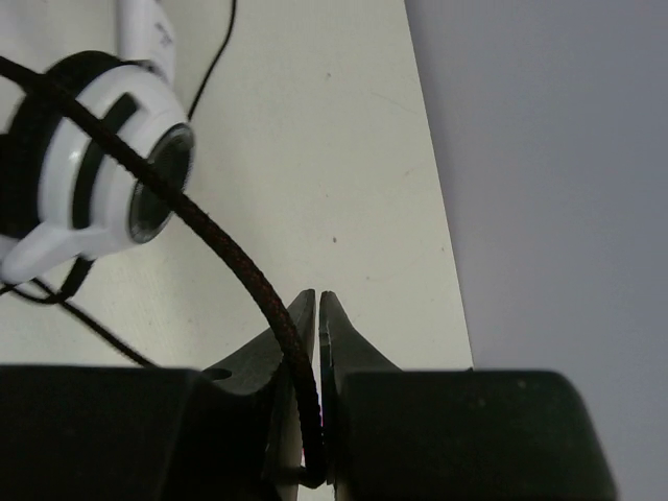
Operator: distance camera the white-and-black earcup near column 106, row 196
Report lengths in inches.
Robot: Looks like 6.7 inches.
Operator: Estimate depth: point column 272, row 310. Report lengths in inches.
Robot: I'd say 3.4 inches.
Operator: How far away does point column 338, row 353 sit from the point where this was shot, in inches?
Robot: Estimated at 3.5 inches.
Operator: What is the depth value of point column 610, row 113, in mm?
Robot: Estimated at 434 millimeters.
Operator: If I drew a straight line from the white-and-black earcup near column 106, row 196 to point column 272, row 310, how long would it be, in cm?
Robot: Approximately 12.4 centimeters.
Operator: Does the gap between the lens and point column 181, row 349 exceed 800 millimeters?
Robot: no
